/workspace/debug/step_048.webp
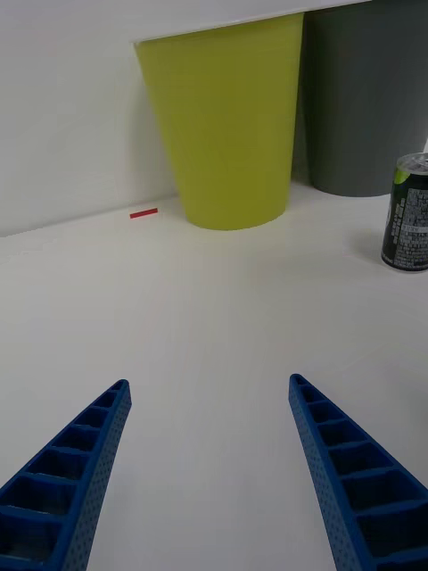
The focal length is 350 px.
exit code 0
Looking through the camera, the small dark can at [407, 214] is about 32.0 cm away.
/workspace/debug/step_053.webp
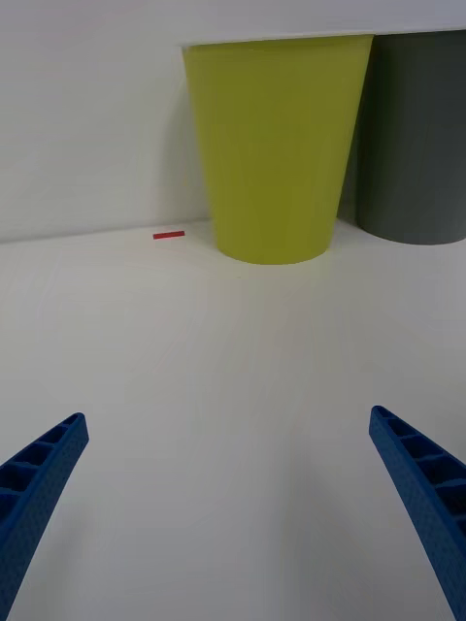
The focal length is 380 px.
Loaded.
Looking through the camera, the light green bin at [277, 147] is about 38.0 cm away.
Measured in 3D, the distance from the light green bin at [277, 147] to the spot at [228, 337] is 19.6 cm.
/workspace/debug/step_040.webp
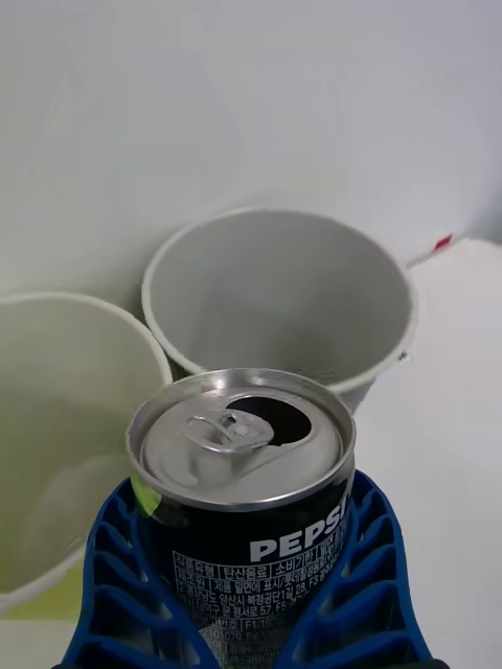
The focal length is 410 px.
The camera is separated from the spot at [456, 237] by 70.9 cm.
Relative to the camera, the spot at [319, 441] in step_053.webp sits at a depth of 24.9 cm.
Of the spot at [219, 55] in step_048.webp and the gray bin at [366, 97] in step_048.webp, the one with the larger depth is the gray bin at [366, 97] in step_048.webp.
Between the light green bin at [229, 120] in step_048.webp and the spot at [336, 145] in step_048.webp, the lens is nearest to the light green bin at [229, 120] in step_048.webp.
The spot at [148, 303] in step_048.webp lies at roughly 37.6 cm from the camera.
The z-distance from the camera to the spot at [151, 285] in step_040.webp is 31.8 cm.
